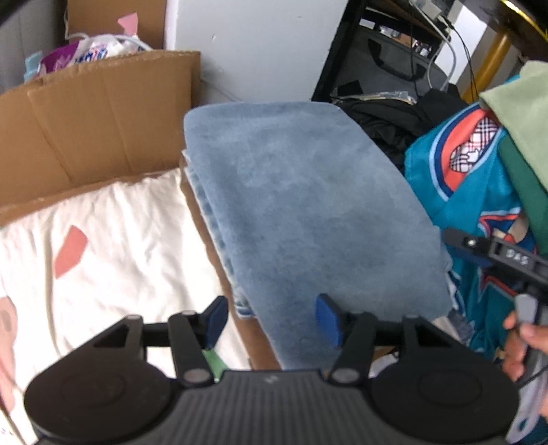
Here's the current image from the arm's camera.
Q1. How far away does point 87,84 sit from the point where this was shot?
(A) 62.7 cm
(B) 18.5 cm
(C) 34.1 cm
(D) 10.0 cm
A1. B

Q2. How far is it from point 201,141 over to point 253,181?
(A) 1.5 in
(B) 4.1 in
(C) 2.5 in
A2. C

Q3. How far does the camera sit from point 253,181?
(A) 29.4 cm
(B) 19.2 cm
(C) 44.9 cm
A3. B

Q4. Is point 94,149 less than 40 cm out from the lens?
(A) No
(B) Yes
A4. B

